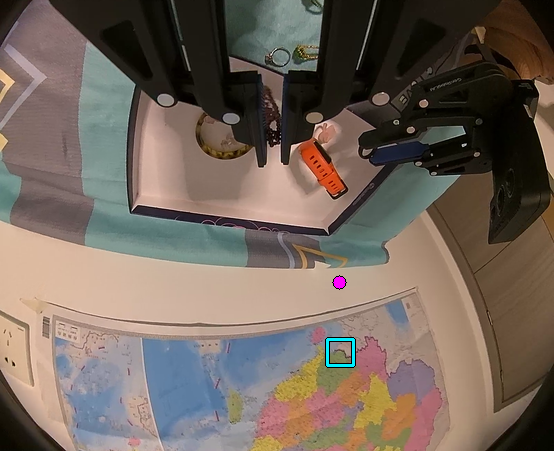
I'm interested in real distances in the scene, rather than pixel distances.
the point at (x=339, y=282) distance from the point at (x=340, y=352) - 15.6 cm
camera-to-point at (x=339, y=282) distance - 42.8 cm
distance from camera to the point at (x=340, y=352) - 31.2 cm
